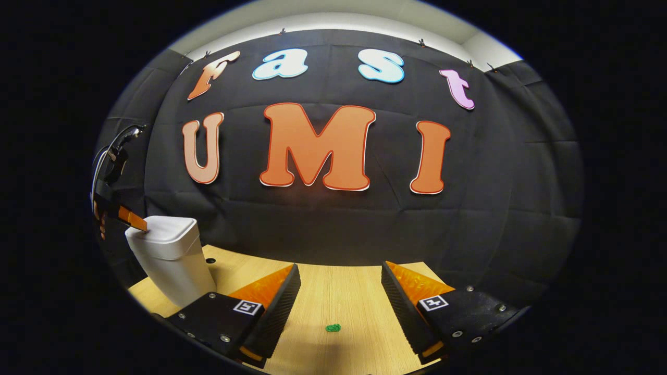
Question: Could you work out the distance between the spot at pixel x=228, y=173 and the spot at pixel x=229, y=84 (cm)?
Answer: ~46.0 cm

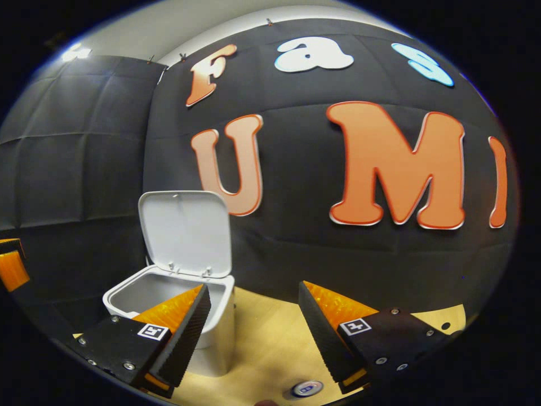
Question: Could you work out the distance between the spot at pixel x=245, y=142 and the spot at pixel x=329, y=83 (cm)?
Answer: ~30.3 cm

